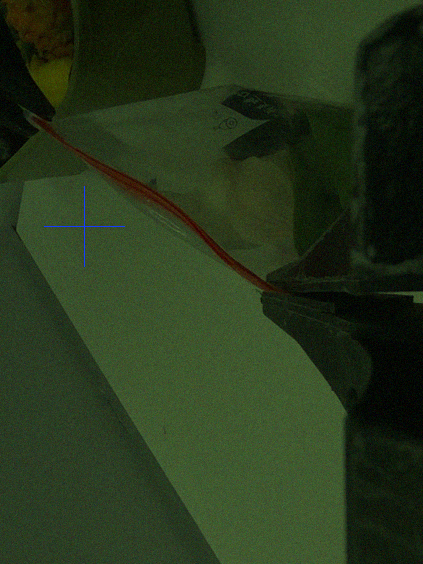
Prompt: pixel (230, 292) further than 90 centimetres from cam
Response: No

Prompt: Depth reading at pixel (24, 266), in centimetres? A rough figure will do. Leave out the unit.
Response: 95

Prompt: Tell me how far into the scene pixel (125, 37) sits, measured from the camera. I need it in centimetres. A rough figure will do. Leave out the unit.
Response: 39

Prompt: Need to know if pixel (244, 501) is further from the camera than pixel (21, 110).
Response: Yes

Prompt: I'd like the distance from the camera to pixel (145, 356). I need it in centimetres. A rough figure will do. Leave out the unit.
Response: 68

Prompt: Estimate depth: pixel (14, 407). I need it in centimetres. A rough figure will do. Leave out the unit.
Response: 73

